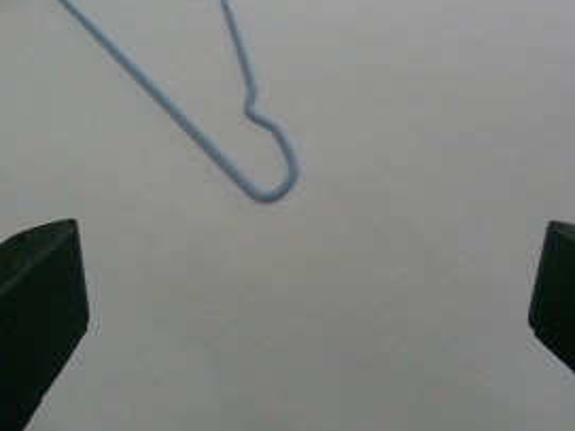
**Depth difference? the point at column 395, row 83 vs. the point at column 98, row 283.**
7.1 centimetres

**Depth difference? the point at column 147, row 64 vs. the point at column 463, row 421.**
14.7 centimetres

**Depth difference? the point at column 109, row 30 vs. the point at column 506, row 323.**
15.6 centimetres

**How far away does the point at column 334, row 279 sit from the point where this was shot?**
21.8 centimetres

**Give the 3D distance separating the point at column 506, row 323 and the point at column 98, row 283.**
18.8 centimetres

